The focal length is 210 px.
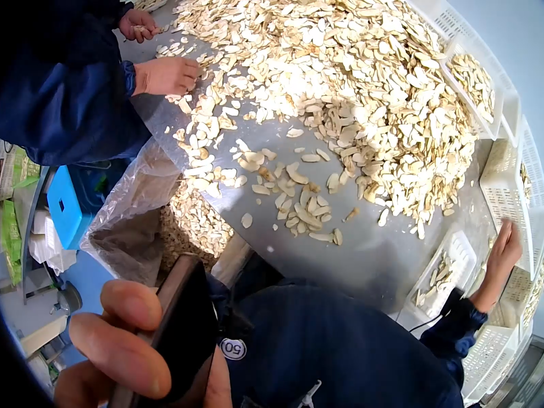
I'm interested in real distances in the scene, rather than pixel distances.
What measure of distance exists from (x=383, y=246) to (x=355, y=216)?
3.95 inches

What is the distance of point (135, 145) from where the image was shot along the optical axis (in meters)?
0.593

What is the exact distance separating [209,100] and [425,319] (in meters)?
0.764

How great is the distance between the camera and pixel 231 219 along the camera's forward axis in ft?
1.310

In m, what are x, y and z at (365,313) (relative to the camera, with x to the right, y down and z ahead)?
(0.121, 0.150, 0.232)

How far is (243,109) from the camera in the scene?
1.321 ft

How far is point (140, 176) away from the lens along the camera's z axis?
559 millimetres

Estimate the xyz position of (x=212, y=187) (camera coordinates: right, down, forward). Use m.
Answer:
(-0.116, -0.031, 0.393)

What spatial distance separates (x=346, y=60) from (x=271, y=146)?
22.3 cm

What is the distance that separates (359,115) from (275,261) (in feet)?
1.097

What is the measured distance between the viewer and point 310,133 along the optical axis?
40.9 cm

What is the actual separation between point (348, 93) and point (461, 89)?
240 millimetres

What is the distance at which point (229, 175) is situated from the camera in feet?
1.283

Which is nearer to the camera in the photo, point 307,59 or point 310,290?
point 310,290

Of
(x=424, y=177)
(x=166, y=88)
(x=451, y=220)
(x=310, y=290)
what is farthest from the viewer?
(x=451, y=220)

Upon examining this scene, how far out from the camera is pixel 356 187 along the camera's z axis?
408 mm

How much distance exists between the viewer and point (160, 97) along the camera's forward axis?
399 millimetres

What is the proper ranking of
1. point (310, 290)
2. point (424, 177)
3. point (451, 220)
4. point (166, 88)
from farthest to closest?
point (451, 220)
point (424, 177)
point (166, 88)
point (310, 290)

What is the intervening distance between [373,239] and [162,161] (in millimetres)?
642

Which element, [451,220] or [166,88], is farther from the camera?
[451,220]

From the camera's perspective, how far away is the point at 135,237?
616 mm

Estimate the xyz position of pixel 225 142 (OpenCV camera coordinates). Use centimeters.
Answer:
(-9.5, -12.2, 40.1)

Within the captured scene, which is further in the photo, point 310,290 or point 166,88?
point 166,88
